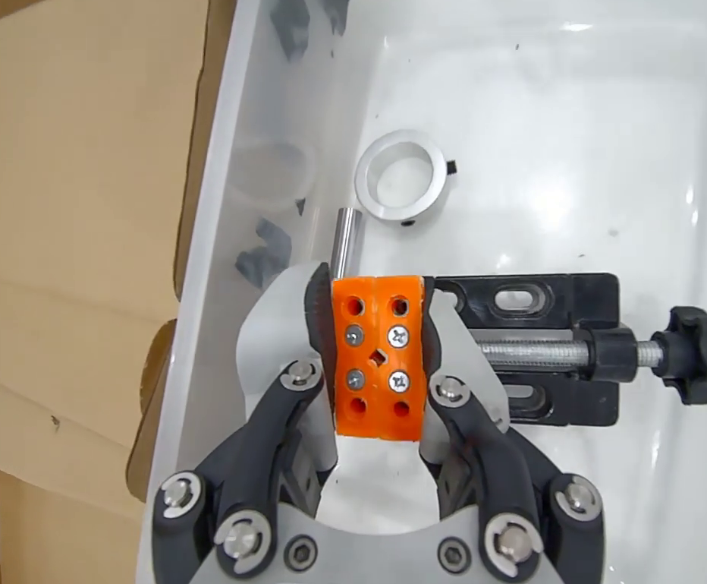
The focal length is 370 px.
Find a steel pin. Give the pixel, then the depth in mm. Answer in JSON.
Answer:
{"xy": [346, 241], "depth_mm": 205}

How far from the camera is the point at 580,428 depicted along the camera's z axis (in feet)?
0.517

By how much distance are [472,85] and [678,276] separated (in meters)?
0.139

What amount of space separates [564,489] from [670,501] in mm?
131

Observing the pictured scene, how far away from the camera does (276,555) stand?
0.060 meters

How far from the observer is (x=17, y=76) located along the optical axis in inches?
10.49

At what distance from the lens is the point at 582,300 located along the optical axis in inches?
4.93

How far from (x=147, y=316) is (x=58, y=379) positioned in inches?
2.71

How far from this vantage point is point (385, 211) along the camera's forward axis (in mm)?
192

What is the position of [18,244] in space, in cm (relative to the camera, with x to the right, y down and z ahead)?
(-24.0, -3.4, 26.0)

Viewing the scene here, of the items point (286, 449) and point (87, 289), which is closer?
point (286, 449)

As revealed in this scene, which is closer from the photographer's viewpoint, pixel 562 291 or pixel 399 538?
pixel 399 538

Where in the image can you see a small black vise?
[557,347]

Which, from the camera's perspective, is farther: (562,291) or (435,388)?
(562,291)

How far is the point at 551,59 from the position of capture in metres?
0.180

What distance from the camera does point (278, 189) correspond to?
0.532 ft

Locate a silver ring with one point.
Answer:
(400,177)

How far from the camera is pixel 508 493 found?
0.213ft

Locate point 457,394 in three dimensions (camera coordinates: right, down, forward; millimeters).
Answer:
(26, 25, 87)

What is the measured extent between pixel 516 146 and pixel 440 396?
0.494ft

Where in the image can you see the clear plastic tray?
(227, 142)
